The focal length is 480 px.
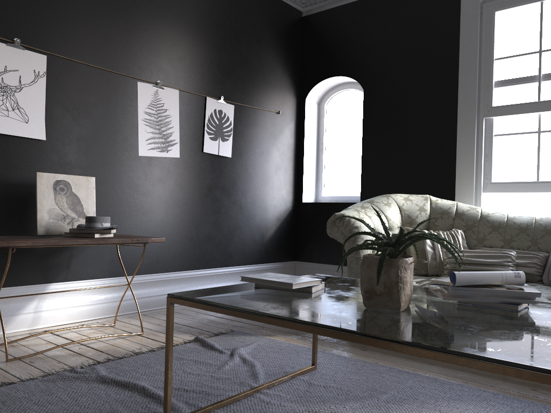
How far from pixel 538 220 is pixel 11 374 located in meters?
3.87

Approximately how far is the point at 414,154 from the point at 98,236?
3382 millimetres

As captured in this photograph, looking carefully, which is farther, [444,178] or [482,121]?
[444,178]

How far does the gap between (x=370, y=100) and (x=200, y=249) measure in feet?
8.45

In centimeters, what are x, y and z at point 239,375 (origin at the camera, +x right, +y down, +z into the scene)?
(-20, 89, 266)

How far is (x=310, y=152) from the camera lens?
6176mm

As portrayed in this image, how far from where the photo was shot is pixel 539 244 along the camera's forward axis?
3734 millimetres

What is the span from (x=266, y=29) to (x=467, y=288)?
180 inches

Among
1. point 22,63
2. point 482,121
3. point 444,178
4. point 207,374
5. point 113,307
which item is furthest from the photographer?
point 444,178

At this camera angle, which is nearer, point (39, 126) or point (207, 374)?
point (207, 374)

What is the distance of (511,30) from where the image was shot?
446 cm

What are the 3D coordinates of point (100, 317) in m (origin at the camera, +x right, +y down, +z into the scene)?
(-1.46, 0.84, 3.98)

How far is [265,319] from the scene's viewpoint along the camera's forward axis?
1.63 m

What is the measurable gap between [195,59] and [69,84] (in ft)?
4.57

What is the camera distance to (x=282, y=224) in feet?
19.4

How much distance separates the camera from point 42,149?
3620 millimetres

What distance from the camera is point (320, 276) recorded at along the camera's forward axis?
8.85 feet

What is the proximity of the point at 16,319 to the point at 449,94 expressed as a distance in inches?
174

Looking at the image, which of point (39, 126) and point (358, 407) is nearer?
point (358, 407)

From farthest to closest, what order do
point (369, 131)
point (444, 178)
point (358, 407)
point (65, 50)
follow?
point (369, 131) > point (444, 178) > point (65, 50) > point (358, 407)

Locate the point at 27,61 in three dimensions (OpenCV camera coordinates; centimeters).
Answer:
(-183, -114, 352)

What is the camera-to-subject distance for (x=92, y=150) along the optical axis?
3.93 m

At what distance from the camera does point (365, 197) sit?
5502mm
